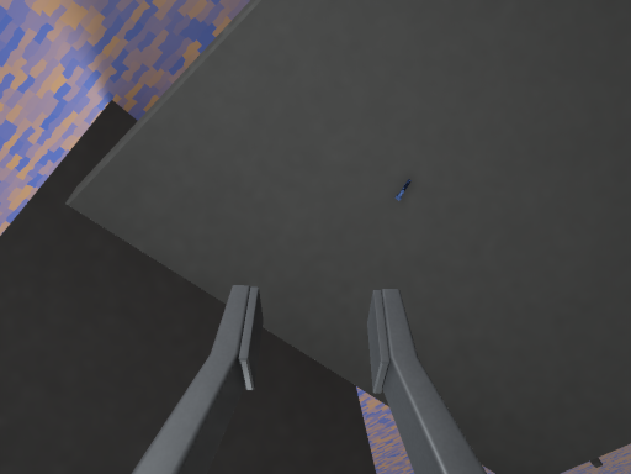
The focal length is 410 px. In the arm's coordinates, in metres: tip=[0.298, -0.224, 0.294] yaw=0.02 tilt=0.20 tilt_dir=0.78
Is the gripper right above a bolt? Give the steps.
Bolt: pixel (399, 195)
Going straight down, the gripper lands at: (278, 91)
Error right in the image ≈ 0.097 m
Error up in the image ≈ -0.087 m
Image right, in the arm's axes = (cos(yaw), sin(yaw)) = (cos(0.02), sin(0.02)) = (1.000, 0.020)
Image up, in the arm's axes = (-sin(yaw), cos(yaw)) = (-0.020, 1.000)
Move = error right · image right + error up · image up = 0.097 · (1.000, 0.020) + (-0.087) · (-0.020, 1.000) = (0.099, -0.085) m
Goal = tip + move = (0.298, -0.224) + (0.099, -0.085) = (0.397, -0.309) m
Length of the move = √(0.099² + (-0.085)²) = 0.130 m
Lined up (within 0.02 m)? 0.130 ≥ 0.02, so no
